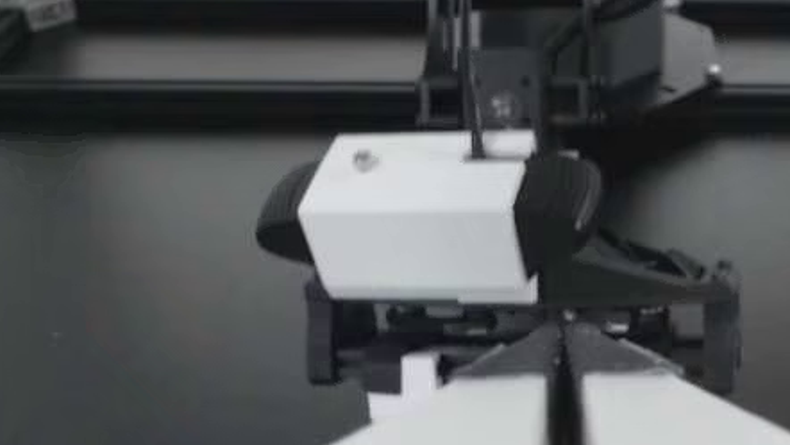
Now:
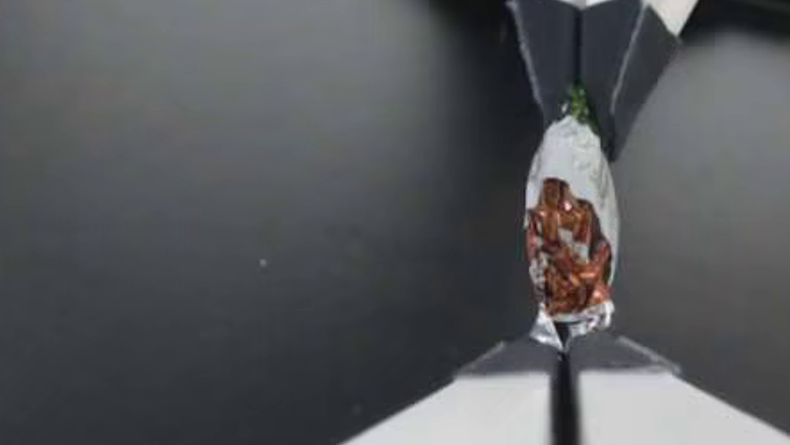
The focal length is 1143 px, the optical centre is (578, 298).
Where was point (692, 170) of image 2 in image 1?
[709, 249]
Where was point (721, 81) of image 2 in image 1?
[720, 179]
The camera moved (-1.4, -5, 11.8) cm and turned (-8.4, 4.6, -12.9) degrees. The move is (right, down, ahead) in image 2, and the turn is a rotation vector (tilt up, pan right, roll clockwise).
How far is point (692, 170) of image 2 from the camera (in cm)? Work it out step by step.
Match in image 1: (709, 249)
Lens distortion: small
With the camera's turn undone = (709, 249) rotated by (8.4, -4.6, 12.9) degrees = (645, 102)
Parallax in y = 102 - 170 = -68 px
Pixels from centre = 102 - 298 = -196 px
Depth = (focal length * move down - pixels from centre * move ahead) / parallax = (1143 * (-5) - (-196) * 11.8) / (-68) = (-5715 - (-2312.8)) / (-68) = -3402.2 / (-68) = 50.0 cm
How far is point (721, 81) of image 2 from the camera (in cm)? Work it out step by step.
Match in image 1: (720, 179)
Lens distortion: small
With the camera's turn undone = (720, 179) rotated by (8.4, -4.6, 12.9) degrees = (673, 34)
Parallax in x = 673 - 721 = -48 px
Pixels from centre = 673 - 578 = 95 px
Depth = (focal length * move right - pixels from centre * move ahead) / parallax = (1143 * (-1.4) - 95 * 11.8) / (-48) = (-1600.2 - 1121) / (-48) = -2721.2 / (-48) = 56.7 cm
